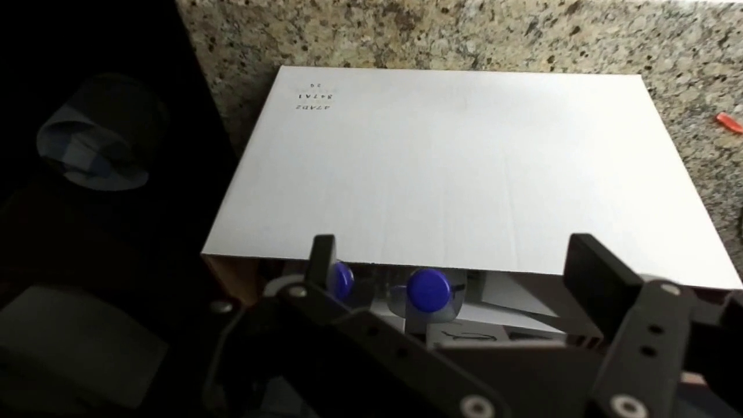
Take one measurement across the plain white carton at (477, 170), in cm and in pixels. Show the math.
Actual size ≈ 38.4 cm
Edges: (242, 158), (692, 182)
Size in pixels = √((692 − 242)² + (182 − 158)²) = 451 px
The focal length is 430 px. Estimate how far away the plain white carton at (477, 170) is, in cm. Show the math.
Distance = focal length × actual size ÷ size in pixels = 430 × 38.4 ÷ 451 = 36.6 cm
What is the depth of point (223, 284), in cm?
35.7
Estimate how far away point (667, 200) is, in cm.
33.8
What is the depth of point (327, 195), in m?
0.35
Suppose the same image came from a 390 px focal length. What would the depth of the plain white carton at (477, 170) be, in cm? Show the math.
Distance = focal length × actual size ÷ size in pixels = 390 × 38.4 ÷ 451 = 33.2 cm
